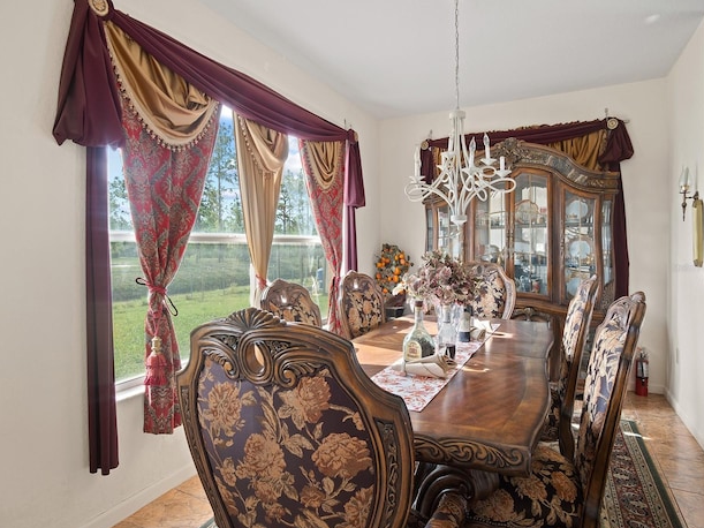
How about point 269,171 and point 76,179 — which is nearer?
point 76,179

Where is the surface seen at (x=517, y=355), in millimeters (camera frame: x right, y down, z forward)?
(766, 423, 2144)

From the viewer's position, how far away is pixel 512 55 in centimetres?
336

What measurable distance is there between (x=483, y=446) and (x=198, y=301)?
205cm

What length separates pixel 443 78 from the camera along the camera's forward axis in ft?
12.5

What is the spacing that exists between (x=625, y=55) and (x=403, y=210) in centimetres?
231

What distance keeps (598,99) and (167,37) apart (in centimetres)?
359

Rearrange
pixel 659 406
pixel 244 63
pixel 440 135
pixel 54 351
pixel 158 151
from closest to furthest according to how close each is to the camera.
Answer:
pixel 54 351, pixel 158 151, pixel 244 63, pixel 659 406, pixel 440 135

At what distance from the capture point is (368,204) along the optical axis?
188 inches

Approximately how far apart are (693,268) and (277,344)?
11.2ft

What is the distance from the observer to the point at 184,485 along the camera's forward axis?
248cm

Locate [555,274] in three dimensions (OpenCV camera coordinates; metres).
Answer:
(1.75, 0.09, 3.99)

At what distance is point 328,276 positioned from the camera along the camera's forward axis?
411 cm

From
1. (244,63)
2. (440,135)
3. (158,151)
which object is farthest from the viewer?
(440,135)

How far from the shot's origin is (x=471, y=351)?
2.24 metres

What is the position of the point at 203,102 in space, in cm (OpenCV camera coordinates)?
(-81, -88, 252)

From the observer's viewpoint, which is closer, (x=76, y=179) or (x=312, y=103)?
(x=76, y=179)

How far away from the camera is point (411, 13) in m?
2.72

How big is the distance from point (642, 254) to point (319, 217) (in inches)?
109

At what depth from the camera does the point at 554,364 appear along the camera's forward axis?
3.98 metres

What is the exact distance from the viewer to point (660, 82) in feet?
12.8

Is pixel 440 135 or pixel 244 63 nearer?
pixel 244 63

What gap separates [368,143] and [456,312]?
111 inches
